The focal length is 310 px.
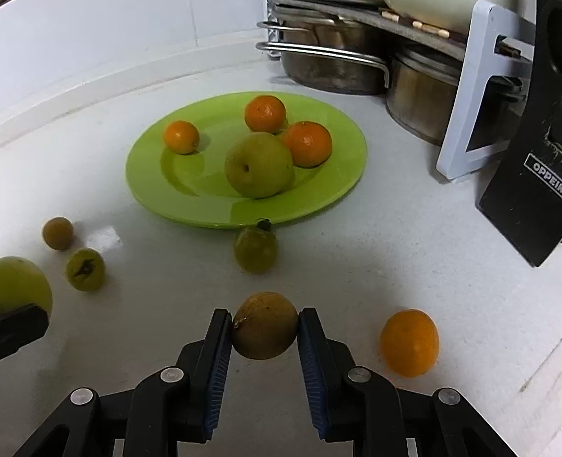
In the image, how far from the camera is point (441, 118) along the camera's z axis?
28.1cm

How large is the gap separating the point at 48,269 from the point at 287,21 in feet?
1.309

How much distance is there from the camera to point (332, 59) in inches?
13.79

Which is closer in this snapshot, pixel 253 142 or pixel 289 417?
pixel 289 417

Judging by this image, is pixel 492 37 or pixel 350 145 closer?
pixel 492 37

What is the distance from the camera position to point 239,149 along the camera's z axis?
212 millimetres

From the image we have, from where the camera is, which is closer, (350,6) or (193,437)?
(193,437)

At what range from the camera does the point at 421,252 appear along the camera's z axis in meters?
0.205

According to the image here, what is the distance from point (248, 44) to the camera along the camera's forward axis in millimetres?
471

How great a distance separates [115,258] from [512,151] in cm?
32.0

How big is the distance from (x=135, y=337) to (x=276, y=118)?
224 millimetres

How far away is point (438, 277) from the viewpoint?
0.626 feet

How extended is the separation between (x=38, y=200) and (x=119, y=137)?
5.03 inches

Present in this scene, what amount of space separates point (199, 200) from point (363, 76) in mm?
287

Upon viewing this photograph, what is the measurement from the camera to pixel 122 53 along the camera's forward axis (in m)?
0.401

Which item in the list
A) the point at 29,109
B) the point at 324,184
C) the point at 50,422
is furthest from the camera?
the point at 29,109

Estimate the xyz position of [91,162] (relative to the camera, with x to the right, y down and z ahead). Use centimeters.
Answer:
(-21.4, -7.7, 29.5)

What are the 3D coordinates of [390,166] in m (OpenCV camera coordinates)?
(0.104, -0.058, 0.274)

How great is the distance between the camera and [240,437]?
127 mm

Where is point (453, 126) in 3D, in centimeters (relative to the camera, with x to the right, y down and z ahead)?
(13.9, -8.2, 20.8)

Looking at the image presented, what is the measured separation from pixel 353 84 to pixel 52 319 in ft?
1.389

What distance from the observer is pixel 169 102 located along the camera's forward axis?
0.390 m

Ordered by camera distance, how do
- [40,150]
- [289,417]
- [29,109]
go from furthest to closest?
1. [29,109]
2. [40,150]
3. [289,417]
